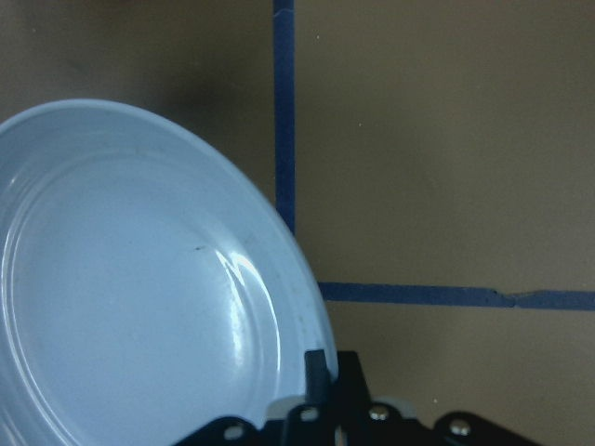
- What's the range from the camera to the point at (432, 233)? [centimeters] Format: JSON
- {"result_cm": 21}
- From where this photo was taken, how far away is the point at (175, 184)? [centimeters] Format: JSON
- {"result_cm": 17}
- The point at (519, 279) is how far from the camera? [centimeters] Format: JSON
- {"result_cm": 21}
- Does the point at (442, 343) fall at a range of less than 12 cm from the camera? Format: JSON
- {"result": false}
- How far is the point at (284, 109) from the point at (230, 200)? [centimeters] Format: JSON
- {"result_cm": 7}
- Which is farther out, the point at (284, 109) or the point at (65, 272)? Format: JSON
- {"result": "point at (284, 109)"}
- does the point at (230, 200) exceed 10 cm in distance from the camera
Format: JSON
- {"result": true}
